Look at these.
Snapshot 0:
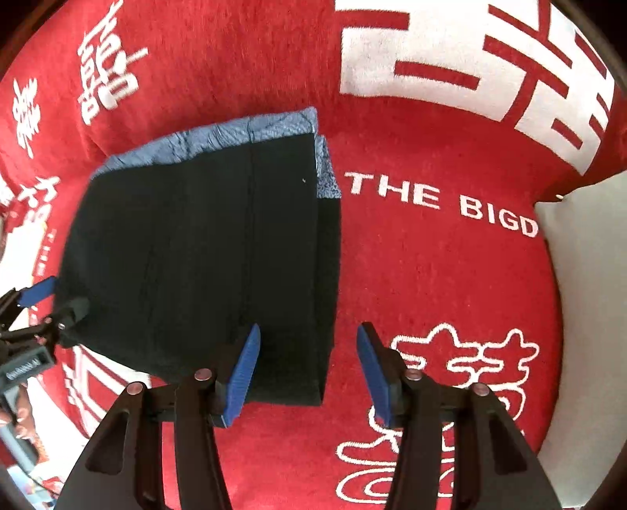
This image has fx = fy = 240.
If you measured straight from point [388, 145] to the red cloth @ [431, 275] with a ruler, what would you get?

12.9 centimeters.

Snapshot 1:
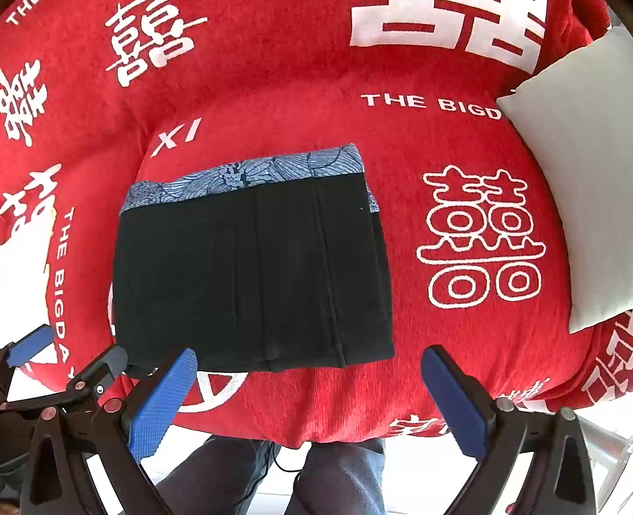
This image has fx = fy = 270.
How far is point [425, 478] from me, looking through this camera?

65.3 centimeters.

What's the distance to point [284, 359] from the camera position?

19.1 centimeters.

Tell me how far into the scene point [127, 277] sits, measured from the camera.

21.5 centimeters.

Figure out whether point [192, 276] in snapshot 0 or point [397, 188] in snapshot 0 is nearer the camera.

Point [192, 276] in snapshot 0.

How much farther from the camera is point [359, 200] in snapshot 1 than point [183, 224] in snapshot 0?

6.8 centimeters.

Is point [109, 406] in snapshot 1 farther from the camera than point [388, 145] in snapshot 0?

No.

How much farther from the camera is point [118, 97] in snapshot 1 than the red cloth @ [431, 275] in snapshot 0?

9.9 centimeters.

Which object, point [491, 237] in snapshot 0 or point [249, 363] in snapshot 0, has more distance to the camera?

Point [491, 237] in snapshot 0.

